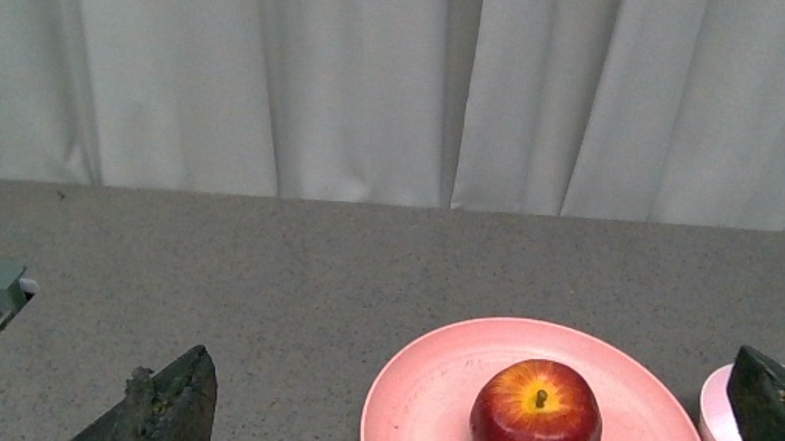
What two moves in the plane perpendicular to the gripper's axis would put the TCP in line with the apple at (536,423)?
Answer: 6.5 centimeters right; 20.1 centimeters down.
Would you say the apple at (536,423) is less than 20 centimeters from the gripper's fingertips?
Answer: No.
